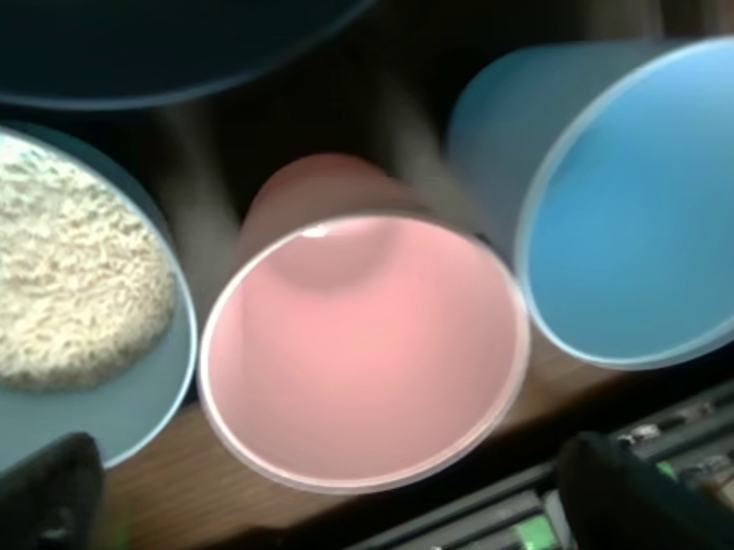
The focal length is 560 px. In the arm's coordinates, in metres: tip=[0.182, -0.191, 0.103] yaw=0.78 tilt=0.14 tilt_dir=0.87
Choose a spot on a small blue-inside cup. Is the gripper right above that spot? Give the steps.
Small blue-inside cup: at (711, 191)
Spot straight below the gripper: (288, 226)
Error right in the image: about 0.112 m
Error up in the image: about 0.027 m
Image right, in the arm's axes = (cos(yaw), sin(yaw)) = (cos(0.78), sin(0.78)) = (0.711, 0.703)
Image up, in the arm's axes = (-sin(yaw), cos(yaw)) = (-0.703, 0.711)
Move = error right * image right + error up * image up = 0.112 * (0.711, 0.703) + 0.027 * (-0.703, 0.711) = (0.061, 0.098) m
Goal = tip + move = (0.182, -0.191) + (0.061, 0.098) = (0.243, -0.093) m
Distance to move = sqrt(0.061^2 + 0.098^2) = 0.115 m
Lined up (within 0.02 m)? 0.115 >= 0.02, so no
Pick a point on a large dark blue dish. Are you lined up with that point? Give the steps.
Large dark blue dish: at (75, 34)
Spot straight below the gripper: (288, 226)
Error right in the image: about -0.057 m
Error up in the image: about 0.063 m
Image right, in the arm's axes = (cos(yaw), sin(yaw)) = (cos(0.78), sin(0.78)) = (0.711, 0.703)
Image up, in the arm's axes = (-sin(yaw), cos(yaw)) = (-0.703, 0.711)
Move = error right * image right + error up * image up = -0.057 * (0.711, 0.703) + 0.063 * (-0.703, 0.711) = (-0.085, 0.005) m
Goal = tip + move = (0.182, -0.191) + (-0.085, 0.005) = (0.097, -0.186) m
Distance to move = sqrt((-0.085)^2 + 0.005^2) = 0.085 m
Lined up (within 0.02 m)? 0.085 >= 0.02, so no
